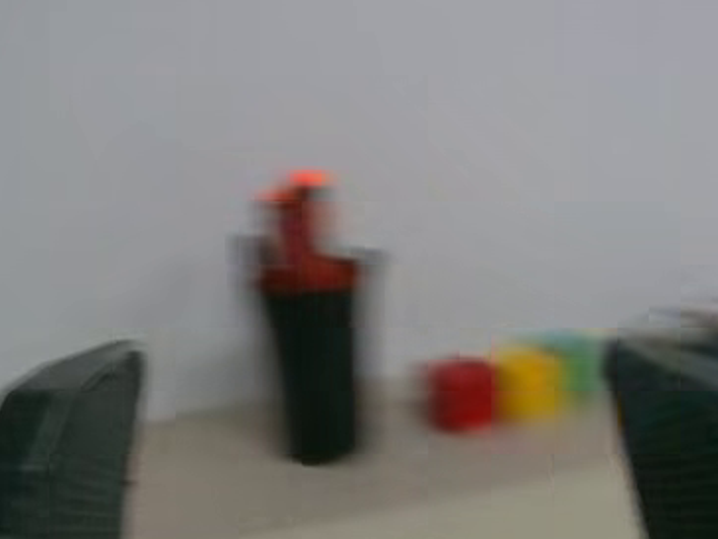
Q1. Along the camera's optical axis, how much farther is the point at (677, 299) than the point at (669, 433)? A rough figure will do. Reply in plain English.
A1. The extra depth of the point at (677, 299) over the point at (669, 433) is 622 mm.

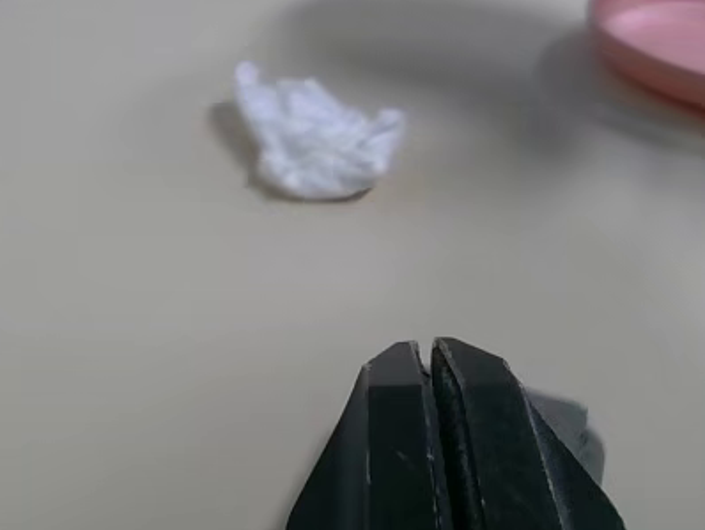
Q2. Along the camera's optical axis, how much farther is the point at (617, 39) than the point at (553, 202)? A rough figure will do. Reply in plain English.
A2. The extra depth of the point at (617, 39) over the point at (553, 202) is 82 mm.

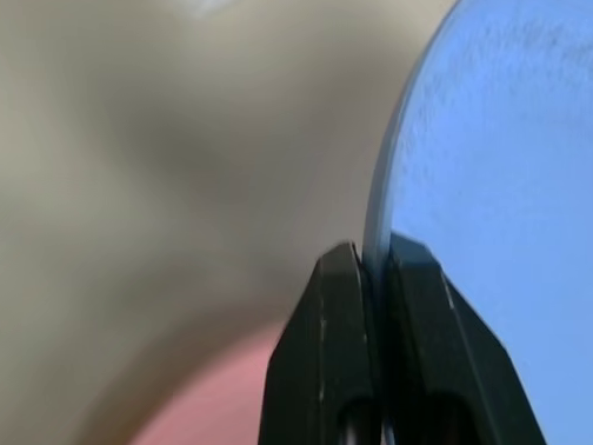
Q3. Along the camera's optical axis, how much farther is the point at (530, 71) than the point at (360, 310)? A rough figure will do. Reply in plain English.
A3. The extra depth of the point at (530, 71) over the point at (360, 310) is 72 mm.

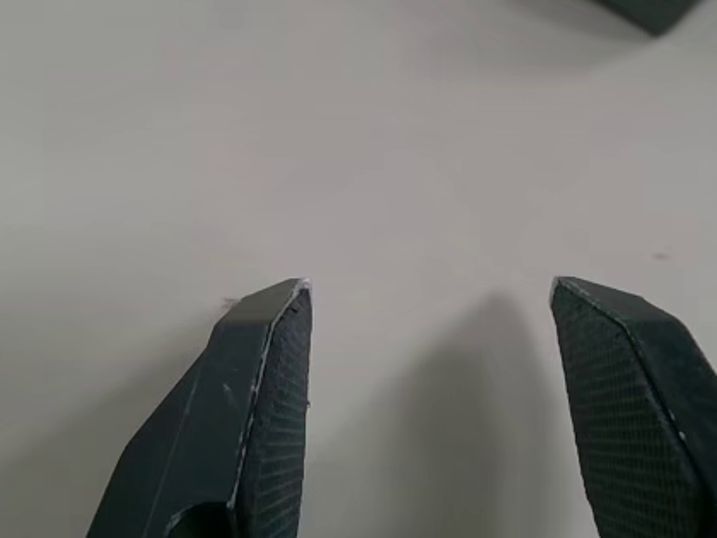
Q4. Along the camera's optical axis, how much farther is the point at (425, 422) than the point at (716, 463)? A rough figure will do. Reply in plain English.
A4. The extra depth of the point at (425, 422) over the point at (716, 463) is 42 mm.

